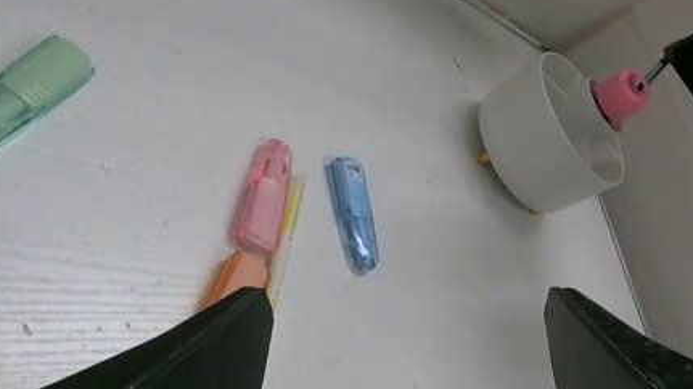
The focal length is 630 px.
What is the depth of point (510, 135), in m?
0.588
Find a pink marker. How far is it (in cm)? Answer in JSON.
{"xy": [261, 198], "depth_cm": 37.7}
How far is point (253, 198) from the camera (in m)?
0.375
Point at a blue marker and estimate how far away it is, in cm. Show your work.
Location: (354, 214)
Edges: (342, 157), (367, 273)
Size in the image = sqrt((367 - 342)^2 + (273 - 157)^2) = 119 px
Real size: about 8.5 cm
Distance from the camera = focal length * real size / size in the image = 630 * 8.5 / 119 = 45.0 cm
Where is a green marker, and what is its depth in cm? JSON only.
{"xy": [16, 98], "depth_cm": 28.7}
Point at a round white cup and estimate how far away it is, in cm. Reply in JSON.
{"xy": [555, 132], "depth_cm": 56.5}
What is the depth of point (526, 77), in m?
0.591
